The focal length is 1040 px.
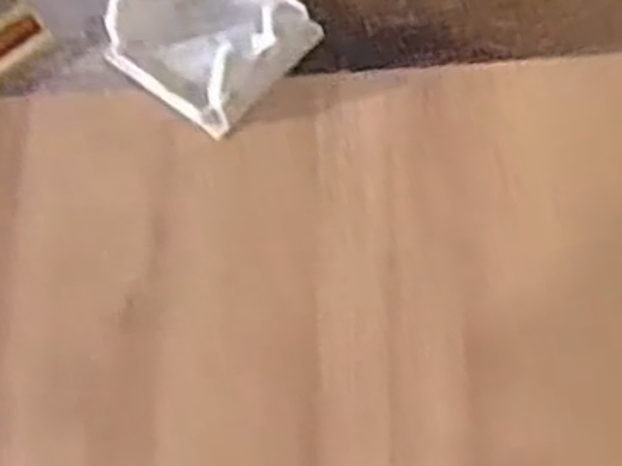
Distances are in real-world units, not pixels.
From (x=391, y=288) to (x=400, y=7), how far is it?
0.696 ft

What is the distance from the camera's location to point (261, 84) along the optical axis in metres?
0.665

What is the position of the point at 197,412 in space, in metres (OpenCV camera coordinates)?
(-0.065, 0.104, 0.615)

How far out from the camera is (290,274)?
64.3 centimetres

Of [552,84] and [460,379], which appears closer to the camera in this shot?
[460,379]

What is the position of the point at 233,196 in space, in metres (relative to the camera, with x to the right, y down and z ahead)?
(-0.048, -0.023, 0.671)

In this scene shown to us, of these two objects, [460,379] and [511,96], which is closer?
[460,379]

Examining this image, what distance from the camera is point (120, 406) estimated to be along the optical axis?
619 millimetres

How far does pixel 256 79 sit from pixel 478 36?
0.522ft

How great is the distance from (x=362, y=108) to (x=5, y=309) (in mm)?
253

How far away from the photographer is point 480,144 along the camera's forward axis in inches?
25.92

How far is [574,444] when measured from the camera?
1.894 feet

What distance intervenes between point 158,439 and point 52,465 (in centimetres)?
6.0

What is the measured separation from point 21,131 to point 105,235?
94mm

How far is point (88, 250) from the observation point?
659mm

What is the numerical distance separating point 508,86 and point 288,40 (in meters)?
0.144

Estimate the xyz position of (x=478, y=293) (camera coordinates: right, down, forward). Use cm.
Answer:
(10.1, 3.7, 61.9)

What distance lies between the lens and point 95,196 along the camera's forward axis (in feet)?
2.204

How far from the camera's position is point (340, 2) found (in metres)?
0.725

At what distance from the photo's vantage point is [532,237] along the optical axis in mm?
629
